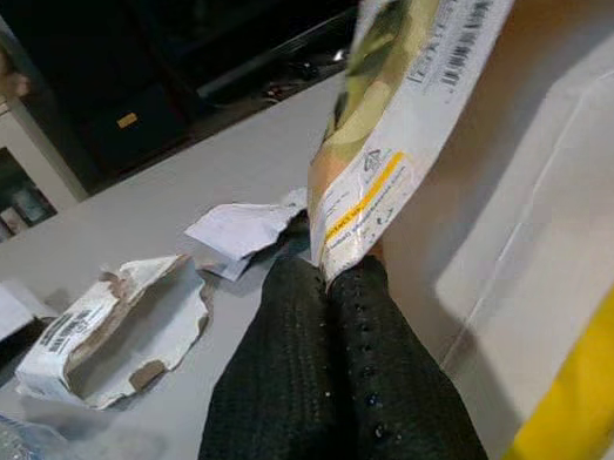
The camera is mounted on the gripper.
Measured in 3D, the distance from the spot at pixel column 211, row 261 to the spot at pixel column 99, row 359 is 4 inches.
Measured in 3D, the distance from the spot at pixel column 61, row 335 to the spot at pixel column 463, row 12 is 10 inches.
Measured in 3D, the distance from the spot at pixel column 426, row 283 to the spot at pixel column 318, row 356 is 2 inches.
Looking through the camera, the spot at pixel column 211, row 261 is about 13 inches away.
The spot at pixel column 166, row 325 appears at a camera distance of 11 inches.
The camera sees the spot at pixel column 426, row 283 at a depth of 4 inches.
